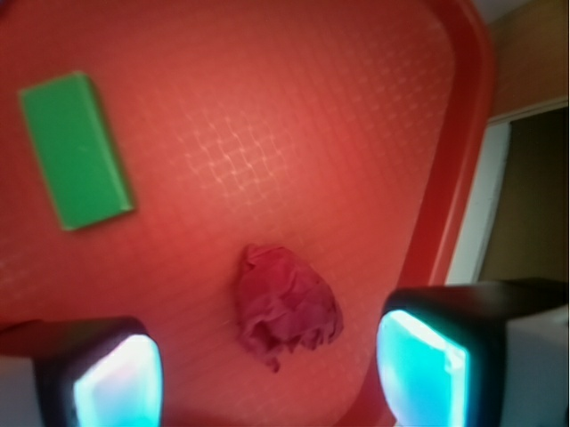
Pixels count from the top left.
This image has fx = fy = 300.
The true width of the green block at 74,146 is 2.9 cm.
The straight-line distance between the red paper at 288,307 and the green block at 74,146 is 10.5 cm.
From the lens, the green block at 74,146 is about 11.3 cm away.
